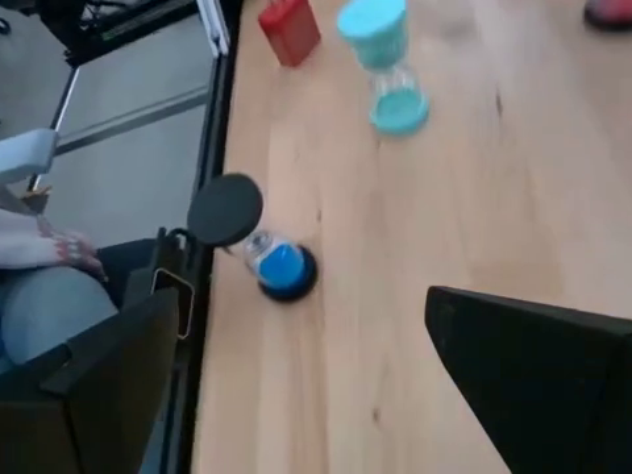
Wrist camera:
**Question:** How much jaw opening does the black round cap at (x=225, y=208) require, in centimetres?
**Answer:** My estimate is 4 centimetres.

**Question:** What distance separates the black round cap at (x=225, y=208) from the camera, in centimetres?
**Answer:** The depth is 24 centimetres.

